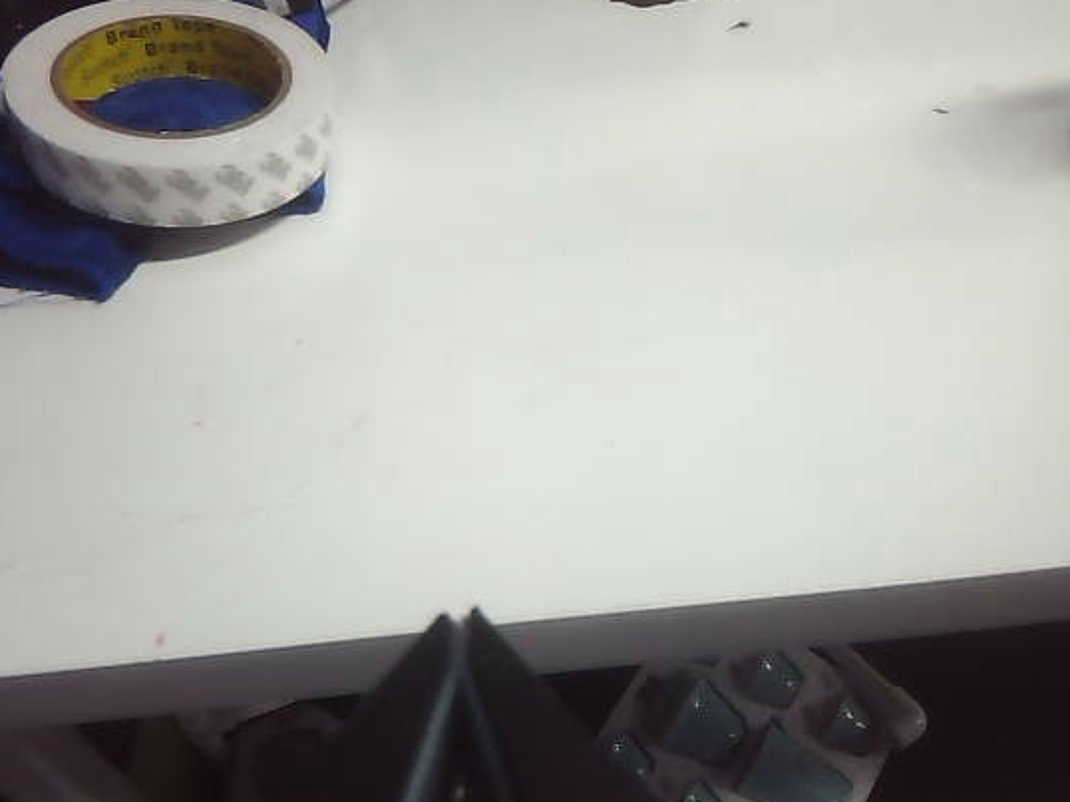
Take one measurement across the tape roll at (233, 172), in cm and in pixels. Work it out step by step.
True size ≈ 11.0 cm
Edge pixels: (2, 110), (329, 110)
Size in the image = 329 − 2 = 327 px
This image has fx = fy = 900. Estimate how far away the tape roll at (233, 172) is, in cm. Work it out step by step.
Depth = focal length × true size ÷ size in the image = 900 × 11.0 ÷ 327 = 30.3 cm
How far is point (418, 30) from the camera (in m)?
0.418
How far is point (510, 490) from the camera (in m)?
0.264
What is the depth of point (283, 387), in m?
0.292
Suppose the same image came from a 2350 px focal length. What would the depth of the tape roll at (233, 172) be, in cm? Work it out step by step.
Depth = focal length × true size ÷ size in the image = 2350 × 11.0 ÷ 327 = 79.1 cm
